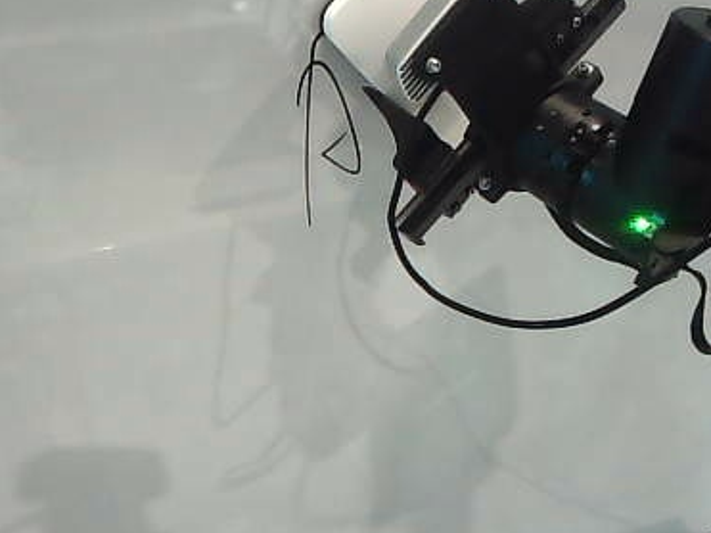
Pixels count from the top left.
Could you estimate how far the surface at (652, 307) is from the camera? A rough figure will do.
712 mm
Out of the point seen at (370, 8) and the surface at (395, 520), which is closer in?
the point seen at (370, 8)
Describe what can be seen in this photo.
Black robotic equipment with a looping cable and a glowing light reaches in from the upper right, next to a white and silver part. Behind it is a pale, slightly shiny surface with some thin dark lines drawn on it. Soft shadows fall across the surface.
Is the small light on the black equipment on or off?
The small light is on.
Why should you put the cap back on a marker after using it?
Putting the cap back on keeps the ink from drying out.
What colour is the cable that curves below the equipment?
The cable is black.
